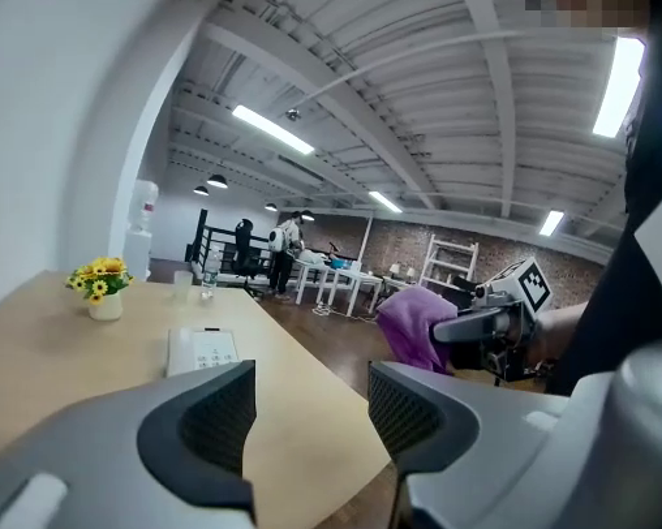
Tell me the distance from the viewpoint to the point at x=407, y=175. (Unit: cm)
Around 317 cm.
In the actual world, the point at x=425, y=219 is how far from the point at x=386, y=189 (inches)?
Around 49 in.
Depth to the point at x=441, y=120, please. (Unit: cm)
Around 199 cm.
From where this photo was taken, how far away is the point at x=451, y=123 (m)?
Around 1.95 m.
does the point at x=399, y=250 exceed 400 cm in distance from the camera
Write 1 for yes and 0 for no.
1
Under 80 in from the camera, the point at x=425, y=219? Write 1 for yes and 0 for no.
0
